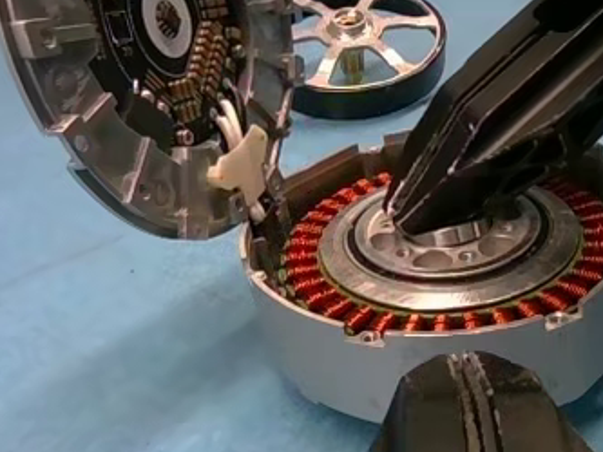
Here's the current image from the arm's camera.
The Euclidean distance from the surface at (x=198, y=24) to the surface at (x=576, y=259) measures 98 millimeters.
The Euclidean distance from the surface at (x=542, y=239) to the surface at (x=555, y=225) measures 6 millimeters.
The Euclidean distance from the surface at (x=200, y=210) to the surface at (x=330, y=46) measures 180 millimeters.
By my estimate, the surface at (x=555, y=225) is 153 millimeters from the camera.
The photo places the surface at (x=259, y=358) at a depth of 180 millimeters.
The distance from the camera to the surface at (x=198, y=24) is 167 millimeters.
